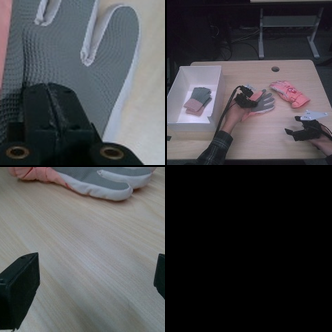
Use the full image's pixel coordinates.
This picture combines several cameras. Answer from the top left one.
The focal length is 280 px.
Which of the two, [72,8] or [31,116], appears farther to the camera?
[72,8]

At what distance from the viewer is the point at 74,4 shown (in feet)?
0.522

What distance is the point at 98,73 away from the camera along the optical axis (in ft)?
0.448

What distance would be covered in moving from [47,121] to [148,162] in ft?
0.312

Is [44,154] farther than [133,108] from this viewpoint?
No

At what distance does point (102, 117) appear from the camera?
0.404 feet

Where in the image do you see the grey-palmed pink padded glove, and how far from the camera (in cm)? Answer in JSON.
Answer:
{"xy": [7, 64], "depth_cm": 11.2}

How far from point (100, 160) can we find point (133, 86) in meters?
0.108

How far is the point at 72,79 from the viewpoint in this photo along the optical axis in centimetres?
12.6

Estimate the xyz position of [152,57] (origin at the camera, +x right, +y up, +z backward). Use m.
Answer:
(0.042, 0.015, -0.189)

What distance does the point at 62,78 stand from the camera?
123 millimetres

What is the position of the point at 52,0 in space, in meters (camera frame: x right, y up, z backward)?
(-0.017, 0.047, -0.162)

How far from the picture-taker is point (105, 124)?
0.404 feet

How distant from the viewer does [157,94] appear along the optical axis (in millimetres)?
180

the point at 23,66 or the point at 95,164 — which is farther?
the point at 23,66

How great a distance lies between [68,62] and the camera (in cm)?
13.2

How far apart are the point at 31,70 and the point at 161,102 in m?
0.091

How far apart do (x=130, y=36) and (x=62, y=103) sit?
71 millimetres
